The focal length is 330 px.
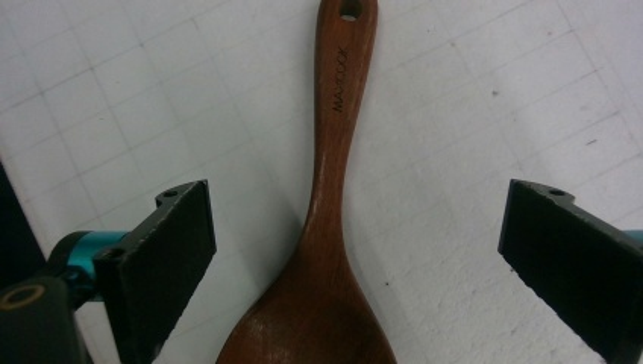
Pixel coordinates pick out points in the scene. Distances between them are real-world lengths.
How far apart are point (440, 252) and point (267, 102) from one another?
92 mm

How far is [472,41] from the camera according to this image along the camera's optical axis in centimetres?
13.5

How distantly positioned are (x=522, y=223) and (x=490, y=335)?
0.065 meters

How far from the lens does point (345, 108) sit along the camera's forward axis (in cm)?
12.3

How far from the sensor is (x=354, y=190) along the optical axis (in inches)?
5.21

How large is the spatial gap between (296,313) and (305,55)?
0.101m

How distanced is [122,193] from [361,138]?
10.0 centimetres

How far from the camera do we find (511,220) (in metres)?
0.093

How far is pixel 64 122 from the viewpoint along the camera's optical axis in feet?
0.445

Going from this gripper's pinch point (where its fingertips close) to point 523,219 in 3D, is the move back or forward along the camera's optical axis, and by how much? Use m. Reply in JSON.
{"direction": "back", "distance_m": 0.024}

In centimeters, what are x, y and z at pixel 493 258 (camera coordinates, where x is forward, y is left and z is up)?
(13.0, -6.9, -3.1)

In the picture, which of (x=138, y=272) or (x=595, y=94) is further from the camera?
(x=595, y=94)

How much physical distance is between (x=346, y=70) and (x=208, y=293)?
0.102 m

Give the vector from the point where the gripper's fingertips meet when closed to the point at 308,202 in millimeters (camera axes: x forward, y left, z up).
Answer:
(20, 14, -2)

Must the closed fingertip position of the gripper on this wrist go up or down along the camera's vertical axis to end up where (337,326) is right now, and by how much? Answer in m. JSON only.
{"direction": "down", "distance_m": 0.046}

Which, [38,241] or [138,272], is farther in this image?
[38,241]

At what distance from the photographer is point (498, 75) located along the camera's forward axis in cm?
13.4

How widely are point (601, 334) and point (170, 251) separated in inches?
3.58

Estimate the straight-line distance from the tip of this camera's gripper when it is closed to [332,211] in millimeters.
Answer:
10

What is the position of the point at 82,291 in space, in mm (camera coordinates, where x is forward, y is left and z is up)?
(61, 44, -20)

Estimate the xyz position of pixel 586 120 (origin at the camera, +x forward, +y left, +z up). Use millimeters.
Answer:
(132, -107, 25)

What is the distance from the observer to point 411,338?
0.129m

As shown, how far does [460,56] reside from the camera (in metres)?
0.134

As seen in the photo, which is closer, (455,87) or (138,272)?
(138,272)

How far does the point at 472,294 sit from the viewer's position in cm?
13.0
